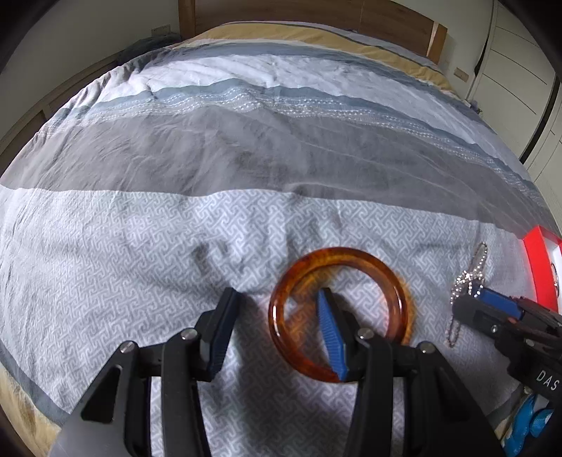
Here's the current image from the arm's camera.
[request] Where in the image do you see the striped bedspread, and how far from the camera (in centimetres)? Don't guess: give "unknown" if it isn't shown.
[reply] (245,158), 16.8 centimeters
